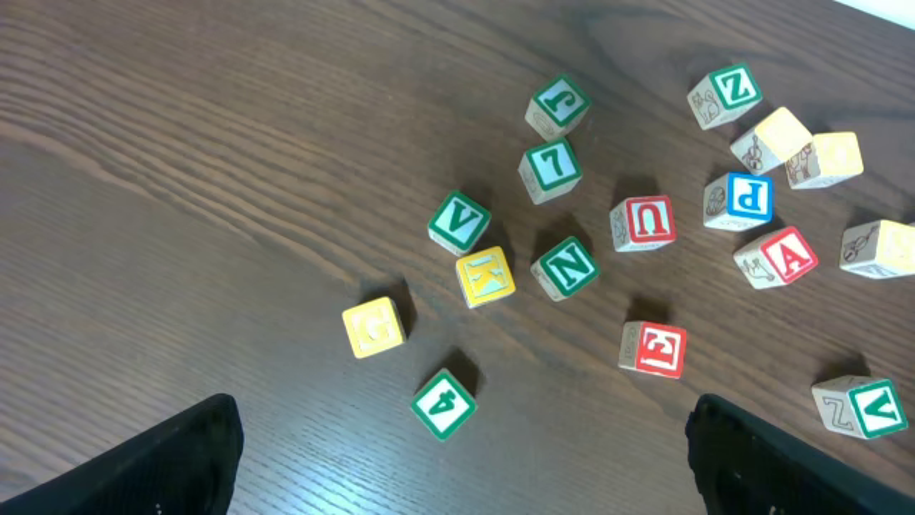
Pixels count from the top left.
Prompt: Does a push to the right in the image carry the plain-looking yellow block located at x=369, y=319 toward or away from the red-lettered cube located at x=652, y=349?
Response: Toward.

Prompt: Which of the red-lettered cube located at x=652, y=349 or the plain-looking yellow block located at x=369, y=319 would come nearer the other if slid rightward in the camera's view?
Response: The plain-looking yellow block.

